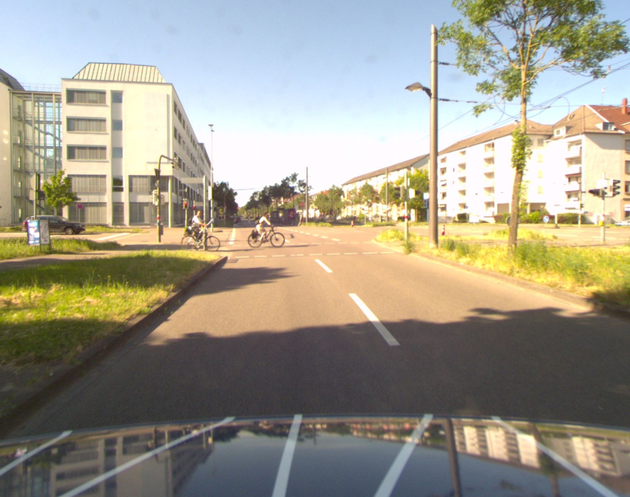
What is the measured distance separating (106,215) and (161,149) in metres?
11.0

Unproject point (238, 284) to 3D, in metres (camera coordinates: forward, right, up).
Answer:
(9.62, -1.96, -0.88)

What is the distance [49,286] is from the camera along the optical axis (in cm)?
738

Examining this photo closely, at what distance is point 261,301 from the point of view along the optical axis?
7616mm

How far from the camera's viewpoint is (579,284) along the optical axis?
6.77 metres

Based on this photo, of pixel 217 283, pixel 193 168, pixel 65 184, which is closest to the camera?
pixel 217 283

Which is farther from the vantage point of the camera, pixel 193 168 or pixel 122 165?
pixel 193 168

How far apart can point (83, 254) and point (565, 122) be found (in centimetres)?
7510

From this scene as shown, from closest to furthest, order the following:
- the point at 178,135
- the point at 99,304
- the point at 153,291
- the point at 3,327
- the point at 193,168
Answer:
the point at 3,327 < the point at 99,304 < the point at 153,291 < the point at 178,135 < the point at 193,168

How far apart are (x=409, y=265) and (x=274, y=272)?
13.7ft

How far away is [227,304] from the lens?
24.5ft

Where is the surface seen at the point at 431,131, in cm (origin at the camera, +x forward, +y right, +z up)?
(1431, 431, 440)

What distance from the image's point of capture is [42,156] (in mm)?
49491

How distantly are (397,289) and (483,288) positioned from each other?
1.85m

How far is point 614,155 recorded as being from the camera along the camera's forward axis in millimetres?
60109

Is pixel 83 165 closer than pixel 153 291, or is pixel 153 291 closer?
pixel 153 291

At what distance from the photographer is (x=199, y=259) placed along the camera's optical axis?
12841mm

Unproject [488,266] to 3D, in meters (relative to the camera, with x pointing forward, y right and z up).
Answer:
(9.69, 4.21, -0.43)

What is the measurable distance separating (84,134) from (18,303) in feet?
162

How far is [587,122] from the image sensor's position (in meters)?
60.6

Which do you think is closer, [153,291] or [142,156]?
[153,291]

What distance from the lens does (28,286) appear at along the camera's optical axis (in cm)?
726

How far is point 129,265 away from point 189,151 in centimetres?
6145
